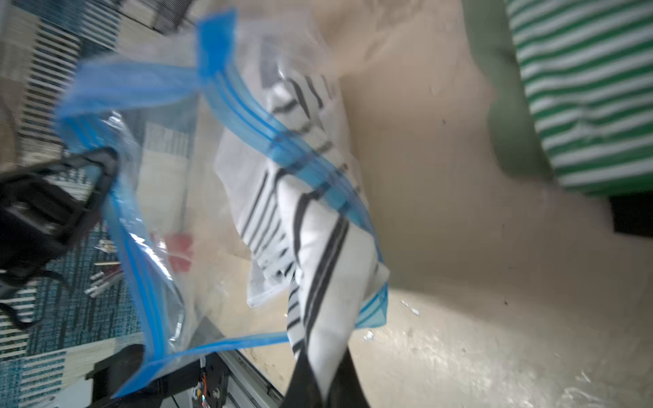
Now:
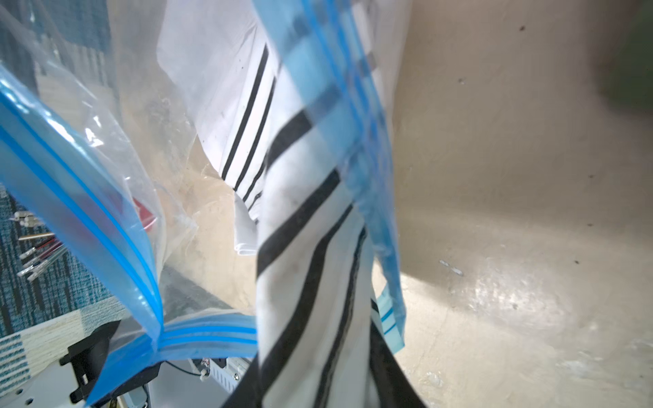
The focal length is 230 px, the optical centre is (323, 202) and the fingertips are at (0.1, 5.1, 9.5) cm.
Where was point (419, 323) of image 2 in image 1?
[387, 365]
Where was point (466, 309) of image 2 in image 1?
[425, 351]
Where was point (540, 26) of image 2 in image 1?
[455, 121]
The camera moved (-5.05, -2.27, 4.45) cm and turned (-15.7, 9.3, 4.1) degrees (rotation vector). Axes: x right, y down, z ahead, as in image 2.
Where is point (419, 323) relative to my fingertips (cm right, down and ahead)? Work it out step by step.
In image 1: (387, 365)
Lens distortion: small
Corrected for the turn = (387, 365) rotated by (15.7, -9.3, -4.1) degrees = (350, 278)
Disparity in x = 350 - 419 = -69 px
Pixels from centre = 350 - 323 = 27 px
Depth = (focal length * move right - pixels from centre * move ahead) / disparity = (230 * (-5.05) - 27 * 4.45) / (-69) = (-1161.5 - 120.15) / (-69) = -1281.65 / (-69) = 18.6 cm
Right of the camera ≈ 7.8 cm
Down from the camera ≈ 9.2 cm
From the fingertips = (right, down, depth) - fingertips = (7.8, 9.2, 18.6) - (0.1, 5.1, 9.5) = (7.7, 4.1, 9.1) cm
Between the fingers? no
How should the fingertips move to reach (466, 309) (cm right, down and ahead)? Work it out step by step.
In image 1: (425, 351)
Lens distortion: small
Corrected for the turn = (425, 351) rotated by (15.7, -9.3, -4.1) degrees = (381, 263)
Disparity in x = 381 - 466 = -85 px
Pixels from centre = 381 - 323 = 58 px
Depth = (focal length * move right - pixels from centre * move ahead) / disparity = (230 * (-5.05) - 58 * 4.45) / (-85) = (-1161.5 - 258.1) / (-85) = -1419.6 / (-85) = 16.7 cm
Right of the camera ≈ 10.4 cm
Down from the camera ≈ 7.3 cm
From the fingertips = (right, down, depth) - fingertips = (10.4, 7.3, 16.7) - (0.1, 5.1, 9.5) = (10.3, 2.2, 7.2) cm
Between the fingers? no
